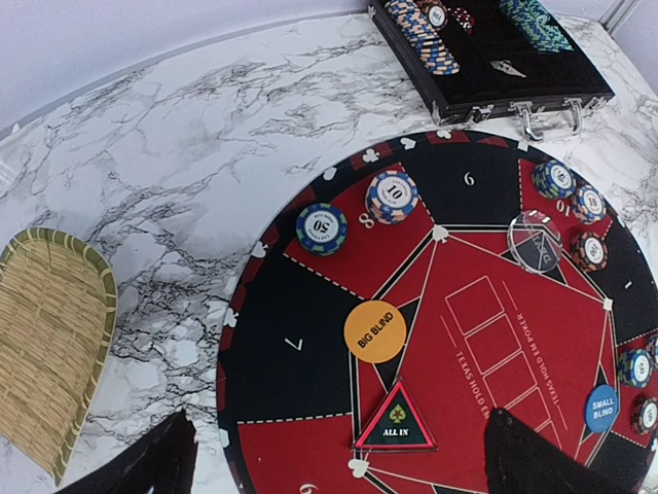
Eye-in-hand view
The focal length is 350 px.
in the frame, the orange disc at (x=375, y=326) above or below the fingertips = Above
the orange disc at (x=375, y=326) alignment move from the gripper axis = Right: 3.0 centimeters / down: 7.3 centimeters
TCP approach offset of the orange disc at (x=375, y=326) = 15.3 centimeters
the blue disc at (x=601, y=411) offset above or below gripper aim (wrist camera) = Down: 15.4 centimeters
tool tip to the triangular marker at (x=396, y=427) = 17.4 centimeters
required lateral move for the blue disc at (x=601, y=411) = Right
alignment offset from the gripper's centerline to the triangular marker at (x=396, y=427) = Right: 4.5 centimeters / down: 13.4 centimeters
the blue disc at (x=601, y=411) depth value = 24.5 centimeters
